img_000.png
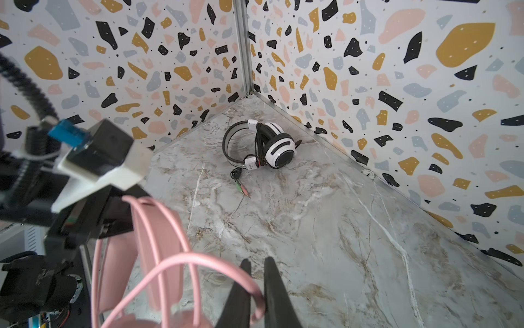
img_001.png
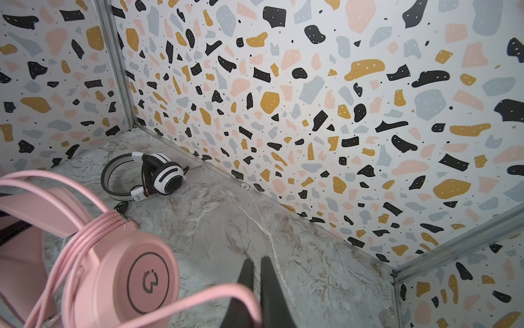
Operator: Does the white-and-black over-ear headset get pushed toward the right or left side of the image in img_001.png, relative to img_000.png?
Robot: left
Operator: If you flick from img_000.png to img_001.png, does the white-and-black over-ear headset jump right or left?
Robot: left
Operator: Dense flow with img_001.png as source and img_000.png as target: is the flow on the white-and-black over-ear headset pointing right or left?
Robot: right
